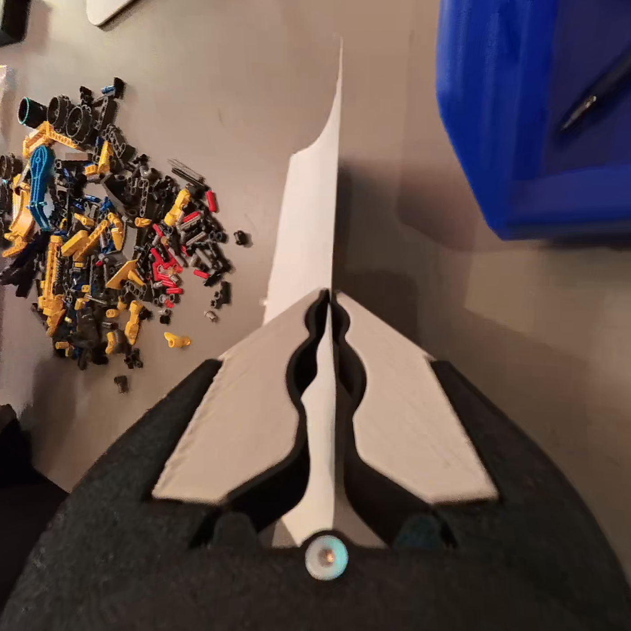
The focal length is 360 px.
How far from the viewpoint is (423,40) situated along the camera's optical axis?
0.192 metres

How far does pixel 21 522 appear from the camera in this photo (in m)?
0.365

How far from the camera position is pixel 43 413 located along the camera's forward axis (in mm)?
438

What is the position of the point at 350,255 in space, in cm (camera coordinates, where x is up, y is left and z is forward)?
(3.4, -2.1, 21.1)

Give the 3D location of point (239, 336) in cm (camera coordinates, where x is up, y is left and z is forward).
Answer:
(-1.6, 5.2, 26.0)

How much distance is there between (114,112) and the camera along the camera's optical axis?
369 mm

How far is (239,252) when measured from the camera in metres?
0.264

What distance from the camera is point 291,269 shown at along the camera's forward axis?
22.2 cm

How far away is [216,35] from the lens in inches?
11.33

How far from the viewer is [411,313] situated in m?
0.188

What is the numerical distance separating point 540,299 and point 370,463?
12.8cm

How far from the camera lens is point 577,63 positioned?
149 millimetres

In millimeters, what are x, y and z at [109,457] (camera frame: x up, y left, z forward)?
(-28, 39, 71)

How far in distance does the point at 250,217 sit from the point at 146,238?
0.120 m
